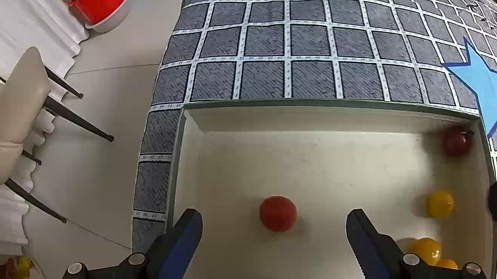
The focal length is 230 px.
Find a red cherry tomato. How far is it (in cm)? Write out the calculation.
Location: (276, 211)
Edge pixels: (259, 213), (296, 213)
Span in the image = 296 − 259 = 37 px
Actual span ≈ 2.1 cm
Distance = focal length × actual span / span in the image = 230 × 2.1 / 37 = 13.1 cm
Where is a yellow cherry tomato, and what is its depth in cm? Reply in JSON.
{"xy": [426, 247], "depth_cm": 11.2}
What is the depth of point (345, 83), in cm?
17.0
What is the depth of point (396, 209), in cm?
13.6
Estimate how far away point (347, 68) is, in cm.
17.4
